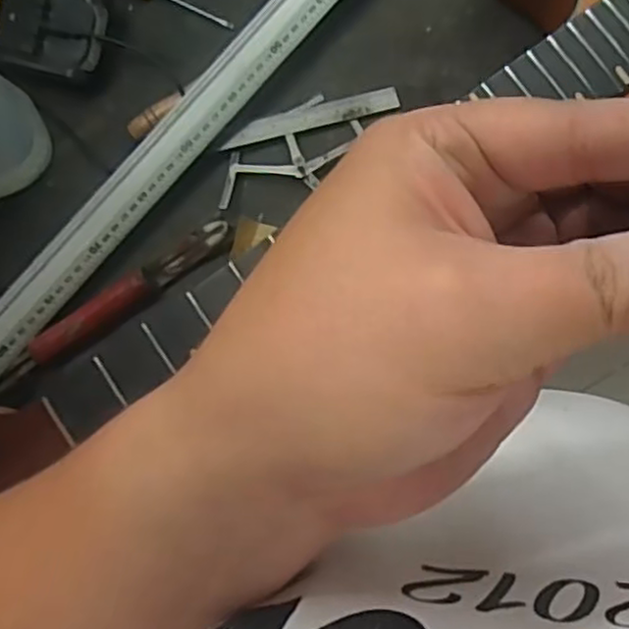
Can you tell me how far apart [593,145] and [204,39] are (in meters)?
0.47

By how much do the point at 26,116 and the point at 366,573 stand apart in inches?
17.85

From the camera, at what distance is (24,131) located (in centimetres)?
53.4

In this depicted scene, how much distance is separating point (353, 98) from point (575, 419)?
0.34 m

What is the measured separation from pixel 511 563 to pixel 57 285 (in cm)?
41.6

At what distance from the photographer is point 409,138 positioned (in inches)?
5.86

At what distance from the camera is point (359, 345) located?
13.0 cm

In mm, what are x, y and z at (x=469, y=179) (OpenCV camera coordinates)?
(35, -30, 149)

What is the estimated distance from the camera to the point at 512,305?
12.7 centimetres

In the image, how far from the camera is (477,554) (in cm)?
21.2

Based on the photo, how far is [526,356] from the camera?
13.2cm

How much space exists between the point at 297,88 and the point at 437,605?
43.4 centimetres

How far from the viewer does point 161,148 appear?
0.52 m

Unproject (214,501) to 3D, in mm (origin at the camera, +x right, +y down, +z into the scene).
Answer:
(-21, 40, 161)

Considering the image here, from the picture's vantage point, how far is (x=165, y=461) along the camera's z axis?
0.16 meters

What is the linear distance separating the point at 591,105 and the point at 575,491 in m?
0.15

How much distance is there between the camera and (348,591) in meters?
0.20

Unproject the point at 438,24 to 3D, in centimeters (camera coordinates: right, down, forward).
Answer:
(10.0, -23.3, 53.0)
